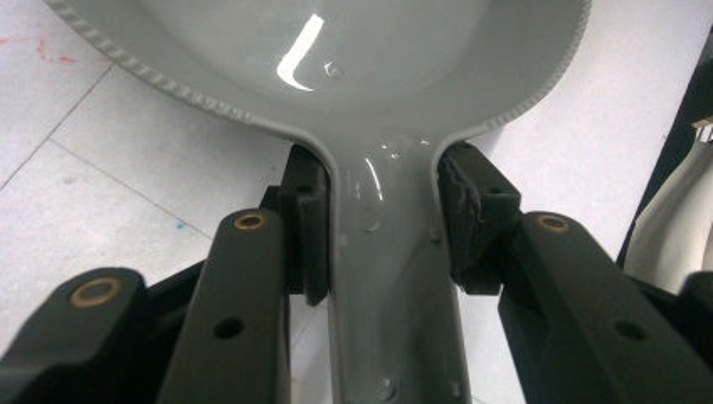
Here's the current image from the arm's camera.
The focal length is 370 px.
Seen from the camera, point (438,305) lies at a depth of 0.083 m.
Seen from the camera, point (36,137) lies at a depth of 0.101 m.
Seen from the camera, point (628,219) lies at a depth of 0.165 m.
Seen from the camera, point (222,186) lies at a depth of 0.114 m.
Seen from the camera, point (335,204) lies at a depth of 0.089 m.
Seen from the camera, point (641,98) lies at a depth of 0.175 m.
